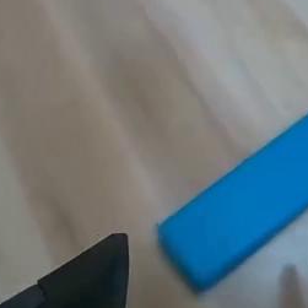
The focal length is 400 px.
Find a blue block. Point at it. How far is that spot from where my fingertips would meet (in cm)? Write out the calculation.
Where the fingertips would meet: pixel (222, 252), depth ≈ 10.9 cm
Blue block: pixel (267, 194), depth ≈ 12.8 cm
Forward = object depth − fingertip depth = 12.8 − 10.9 = 1.9 cm
Right of the fingertips ≈ 1.6 cm
Down from the fingertips ≈ -1.5 cm
Straight-line distance = √(forward² + right² + down²) = √(1.9² + 1.6² + (-1.5)²) = 2.9 cm
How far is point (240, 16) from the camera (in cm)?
17.1
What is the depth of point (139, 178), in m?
0.15
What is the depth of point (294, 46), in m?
0.16
